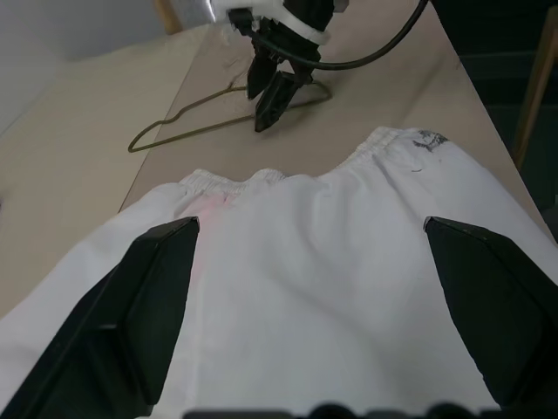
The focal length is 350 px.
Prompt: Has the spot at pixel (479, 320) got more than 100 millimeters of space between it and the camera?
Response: No.

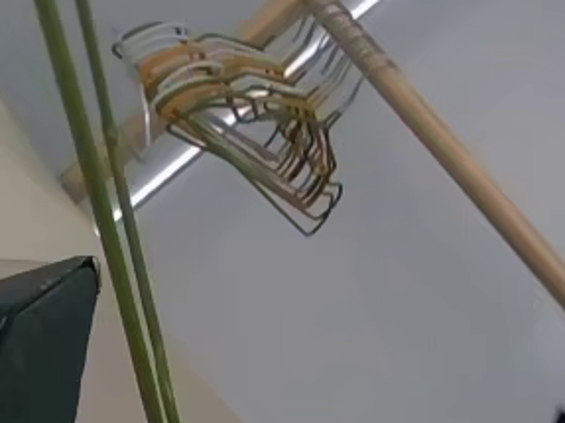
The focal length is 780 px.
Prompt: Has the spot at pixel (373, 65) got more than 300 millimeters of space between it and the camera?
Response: Yes.

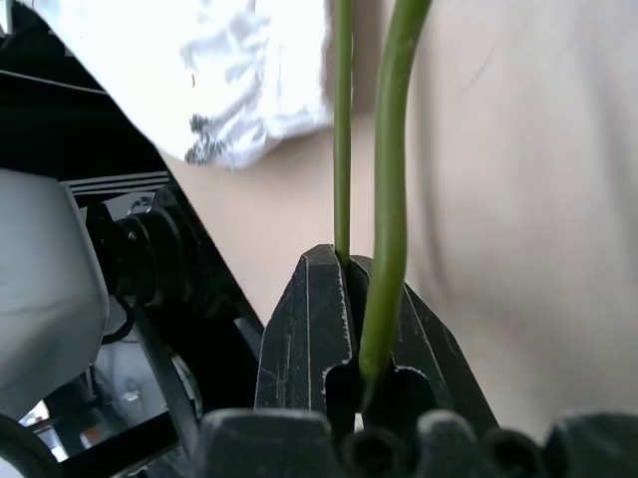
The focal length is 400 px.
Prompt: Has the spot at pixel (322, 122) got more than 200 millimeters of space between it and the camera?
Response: No.

